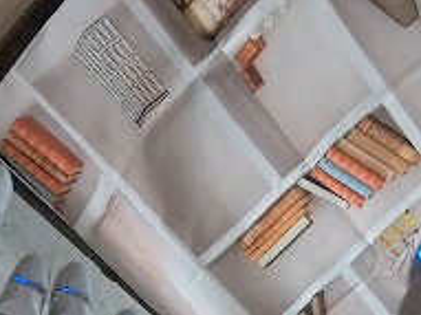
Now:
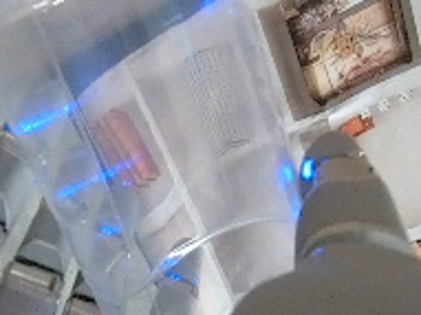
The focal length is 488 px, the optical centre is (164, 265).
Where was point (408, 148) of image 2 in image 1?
[305, 52]
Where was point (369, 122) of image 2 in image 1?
[261, 41]
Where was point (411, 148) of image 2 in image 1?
[307, 51]
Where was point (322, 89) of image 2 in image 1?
[208, 25]
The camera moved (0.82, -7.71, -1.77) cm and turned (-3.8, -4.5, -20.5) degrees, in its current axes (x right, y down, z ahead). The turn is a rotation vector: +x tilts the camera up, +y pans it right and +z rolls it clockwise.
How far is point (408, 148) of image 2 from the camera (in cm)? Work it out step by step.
In image 1: (305, 52)
Lens distortion: small, but non-square pixels can throw off triangulation
Depth ≈ 66.8 cm
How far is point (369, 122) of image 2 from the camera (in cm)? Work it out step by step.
In image 1: (261, 41)
Lens distortion: small, but non-square pixels can throw off triangulation
Depth ≈ 66.3 cm
